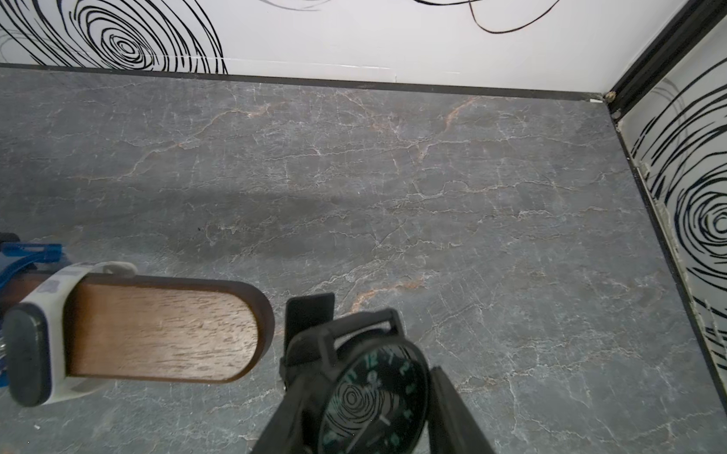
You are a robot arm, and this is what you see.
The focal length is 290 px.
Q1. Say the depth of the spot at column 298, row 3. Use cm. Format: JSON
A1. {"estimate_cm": 37.6}

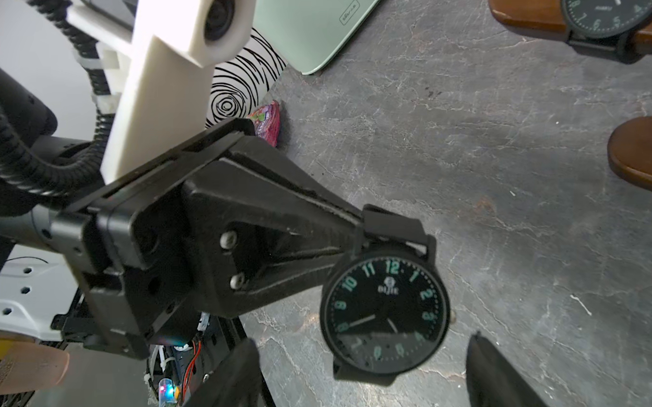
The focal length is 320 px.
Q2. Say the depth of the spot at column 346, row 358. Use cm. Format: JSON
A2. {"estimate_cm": 10.4}

